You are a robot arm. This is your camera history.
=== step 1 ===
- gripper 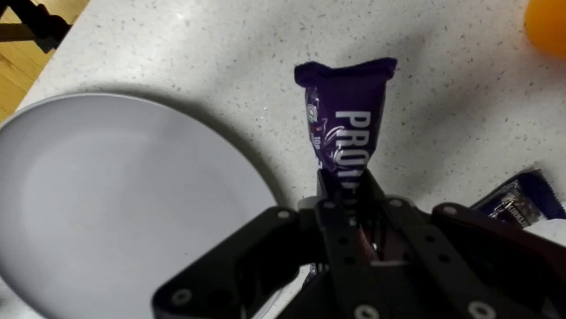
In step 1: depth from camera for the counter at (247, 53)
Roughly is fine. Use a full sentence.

From the lens, the counter at (247, 53) is about 23 cm away.

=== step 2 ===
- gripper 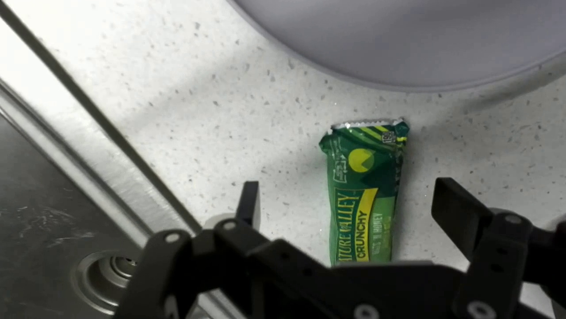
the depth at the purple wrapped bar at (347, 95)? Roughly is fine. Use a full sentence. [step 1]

The range from the camera to the purple wrapped bar at (347, 95) is 13 cm.

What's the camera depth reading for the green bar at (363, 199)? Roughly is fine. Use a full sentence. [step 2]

The green bar at (363, 199) sits 19 cm from the camera.

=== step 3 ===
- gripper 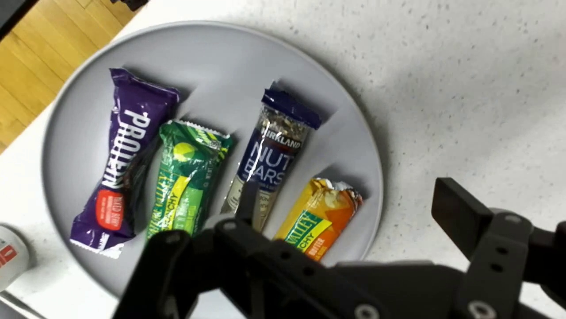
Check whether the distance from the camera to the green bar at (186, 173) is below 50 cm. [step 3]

Yes

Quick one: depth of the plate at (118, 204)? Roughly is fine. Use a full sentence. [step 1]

In camera coordinates, the plate at (118, 204) has a depth of 27 cm.

